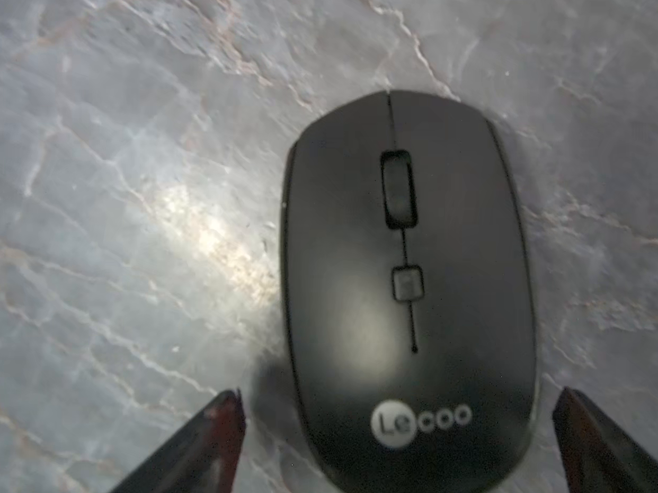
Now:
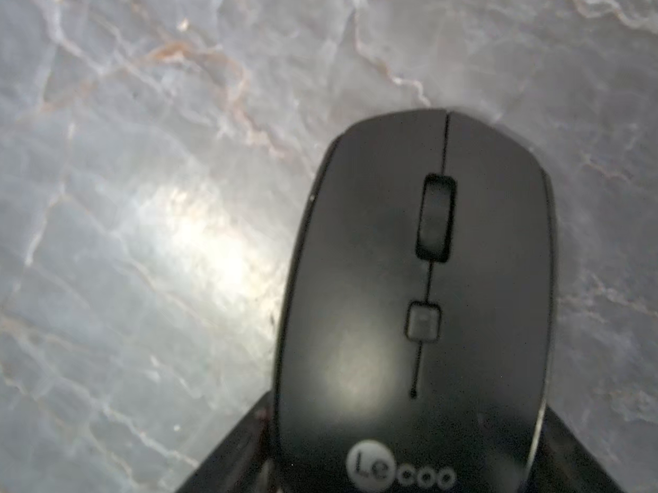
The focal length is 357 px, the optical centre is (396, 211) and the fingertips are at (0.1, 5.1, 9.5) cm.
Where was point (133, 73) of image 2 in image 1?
[125, 7]
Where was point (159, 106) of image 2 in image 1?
[151, 38]
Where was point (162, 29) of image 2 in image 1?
out of view
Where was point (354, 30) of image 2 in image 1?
out of view
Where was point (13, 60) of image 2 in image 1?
out of view
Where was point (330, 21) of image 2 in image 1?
out of view
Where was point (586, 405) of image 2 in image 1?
[563, 315]
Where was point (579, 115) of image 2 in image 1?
[551, 41]
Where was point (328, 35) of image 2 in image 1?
out of view
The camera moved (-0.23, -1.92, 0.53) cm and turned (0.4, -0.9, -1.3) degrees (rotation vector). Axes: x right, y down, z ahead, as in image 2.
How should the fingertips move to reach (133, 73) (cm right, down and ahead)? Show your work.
In image 1: (125, 7)
Lens distortion: small
Without the rotation = (125, 7) rotated by (-0.4, 0.9, 1.3) degrees = (139, 7)
Disparity in y = 7 − 73 = -66 px
Pixels from centre = 7 − 211 = -204 px
Depth = (focal length × move down − pixels from centre × move ahead) ÷ disparity = (357 × (-1.92) − (-204) × 0.53) ÷ (-66) = (-685.44 − (-108.12)) ÷ (-66) = -577.32 ÷ (-66) = 8.7 cm
Right of the camera ≈ -6.5 cm
Down from the camera ≈ -3.2 cm
Offset = (right, down, depth) − fingertips = (-6.5, -3.2, 8.7) − (0.1, 5.1, 9.5) = (-6.6, -8.3, -0.8) cm
Between the fingers? no
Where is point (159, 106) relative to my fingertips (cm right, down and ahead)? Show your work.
In image 1: (151, 38)
Lens distortion: small, but non-square pixels can throw off triangulation
Depth by eye ≈ 9.5 cm
Right of the camera ≈ -6.3 cm
Down from the camera ≈ -2.6 cm
Offset = (right, down, depth) − fingertips = (-6.3, -2.6, 9.5) − (0.1, 5.1, 9.5) = (-6.4, -7.7, 0.0) cm
Between the fingers? no
